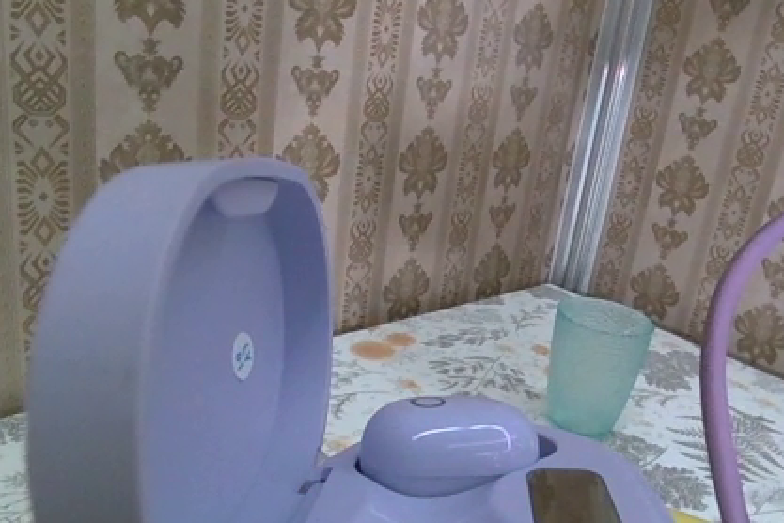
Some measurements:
If the hinged lid @ <181, 369> and the teal cup @ <602, 337> swapped places, would the hinged lid @ <181, 369> end up farther from the camera than it is now?
yes

Suppose the earbud @ <427, 444> stays put and the hinged lid @ <181, 369> gets nudged away from it. Seen from the camera, does the hinged lid @ <181, 369> slide right or left?
left

To put the hinged lid @ <181, 369> on the opposite side of the teal cup @ <602, 337> in the camera's view, should it be moved right or left?
right

If the earbud @ <427, 444> and the teal cup @ <602, 337> traded places in a tray, with the teal cup @ <602, 337> moving to where the earbud @ <427, 444> is, which way in the image would the teal cup @ <602, 337> move, left or right?
left

